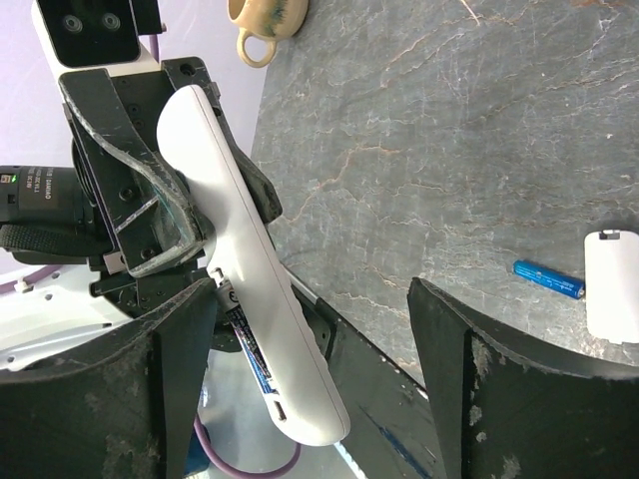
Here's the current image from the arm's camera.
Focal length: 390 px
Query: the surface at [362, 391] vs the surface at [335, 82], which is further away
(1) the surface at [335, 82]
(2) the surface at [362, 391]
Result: 1
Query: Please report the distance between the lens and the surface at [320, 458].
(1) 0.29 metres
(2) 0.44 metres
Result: 2
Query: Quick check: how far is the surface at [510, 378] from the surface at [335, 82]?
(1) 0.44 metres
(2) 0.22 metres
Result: 1
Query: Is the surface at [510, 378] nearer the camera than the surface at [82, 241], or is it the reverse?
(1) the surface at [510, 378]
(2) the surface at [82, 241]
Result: 1
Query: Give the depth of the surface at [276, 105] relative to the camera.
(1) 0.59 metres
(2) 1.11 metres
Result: 1
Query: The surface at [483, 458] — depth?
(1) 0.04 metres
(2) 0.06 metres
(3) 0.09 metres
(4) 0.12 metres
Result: 3
